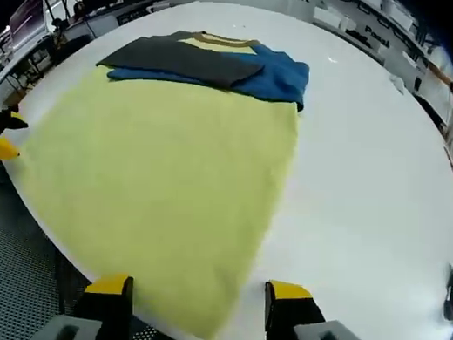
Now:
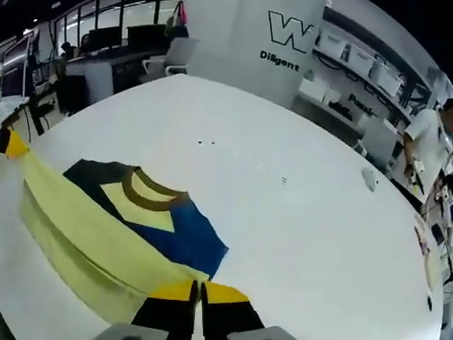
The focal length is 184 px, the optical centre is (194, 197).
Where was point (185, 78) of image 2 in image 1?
[205, 2]
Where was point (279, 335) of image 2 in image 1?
on the gripper
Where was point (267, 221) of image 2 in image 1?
[330, 68]
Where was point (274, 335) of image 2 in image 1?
on the gripper
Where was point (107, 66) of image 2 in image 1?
[112, 19]
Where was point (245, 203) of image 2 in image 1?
[307, 54]
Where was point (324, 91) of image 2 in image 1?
[339, 19]
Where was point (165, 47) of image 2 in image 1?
out of view
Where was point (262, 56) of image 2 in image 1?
out of view
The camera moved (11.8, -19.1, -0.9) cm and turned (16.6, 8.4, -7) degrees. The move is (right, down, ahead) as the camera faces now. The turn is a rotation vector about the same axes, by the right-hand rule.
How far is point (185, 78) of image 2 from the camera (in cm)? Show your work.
Match in image 1: (205, 2)
Lens distortion: too large to triangulate
Depth: about 85.8 cm
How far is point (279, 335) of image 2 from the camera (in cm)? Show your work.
Match in image 1: it moves with the camera, so can't triangulate
Depth: about 5.1 cm
